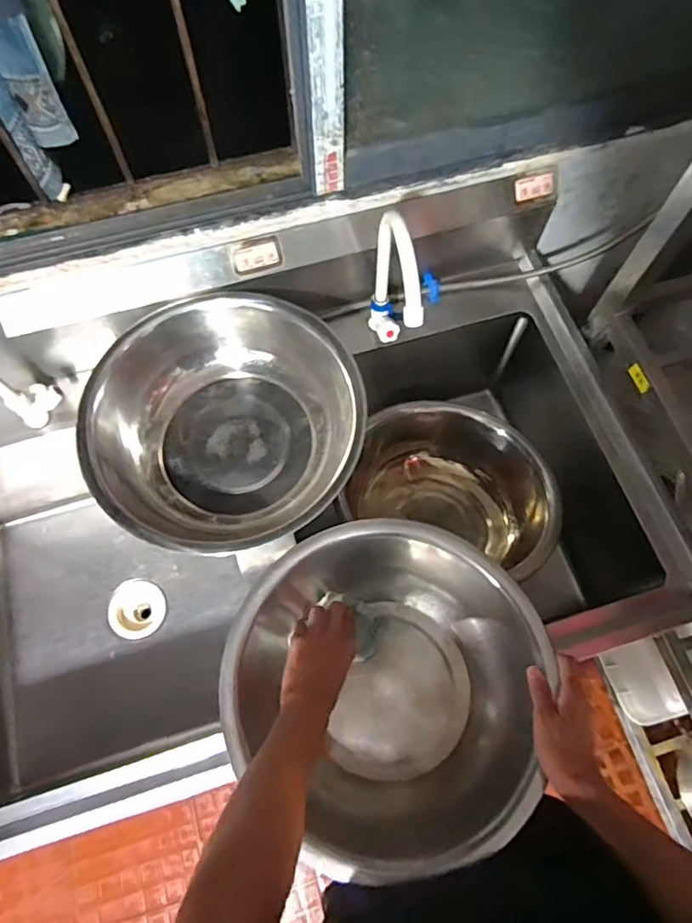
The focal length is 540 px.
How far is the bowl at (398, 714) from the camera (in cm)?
67.2
